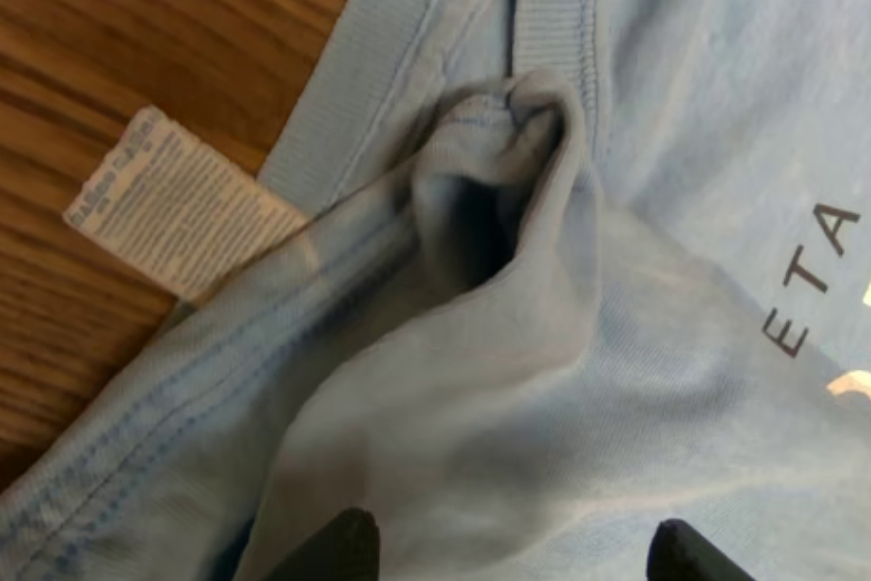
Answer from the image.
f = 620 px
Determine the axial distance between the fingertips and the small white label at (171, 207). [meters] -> 0.044m forward.
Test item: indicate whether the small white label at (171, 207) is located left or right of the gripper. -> Left, I think.
